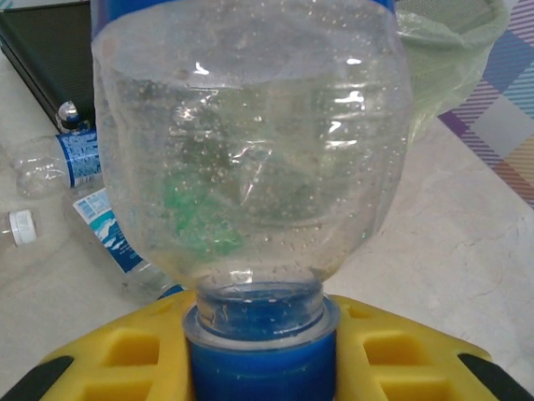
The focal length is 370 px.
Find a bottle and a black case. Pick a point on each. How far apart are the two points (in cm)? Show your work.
Bottle: pixel (51, 164), depth: about 35.9 cm
Black case: pixel (45, 40), depth: about 43.9 cm
Offset across the image: about 16.3 cm
Depth offset = 43.9 - 35.9 = 8.0 cm
Total distance = sqrt(offset across the image^2 + depth offset^2) = sqrt(16.3^2 + 8.0^2) = 18.2 cm
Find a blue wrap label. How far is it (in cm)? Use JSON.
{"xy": [94, 209], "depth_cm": 33.8}
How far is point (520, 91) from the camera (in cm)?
64.9
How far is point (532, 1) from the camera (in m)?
0.60
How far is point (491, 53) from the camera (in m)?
0.67
